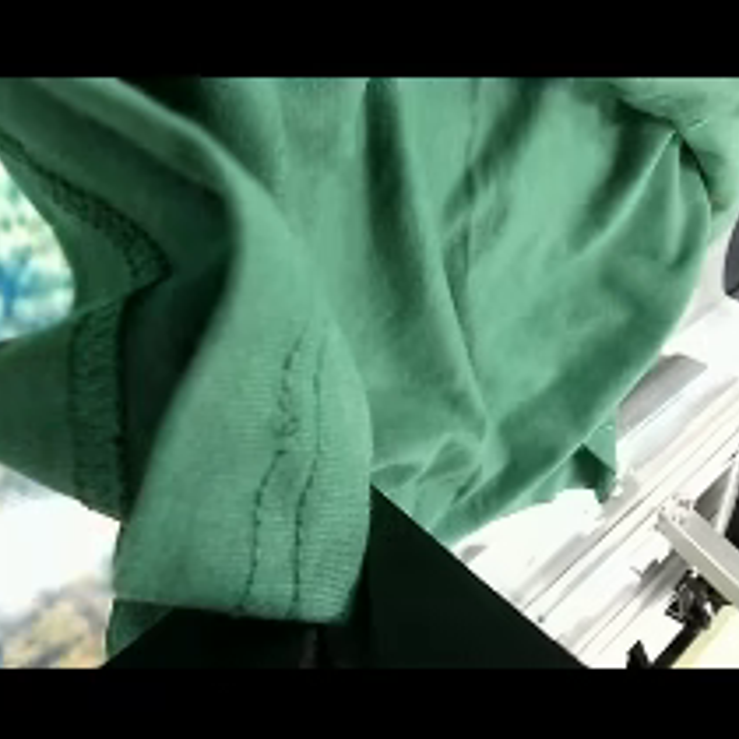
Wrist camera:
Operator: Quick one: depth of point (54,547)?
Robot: 9.7 inches
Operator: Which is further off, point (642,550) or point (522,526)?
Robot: point (642,550)
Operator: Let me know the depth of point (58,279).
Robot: 8.2 inches
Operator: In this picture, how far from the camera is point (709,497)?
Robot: 27.4 inches
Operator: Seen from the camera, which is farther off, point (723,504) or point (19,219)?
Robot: point (723,504)
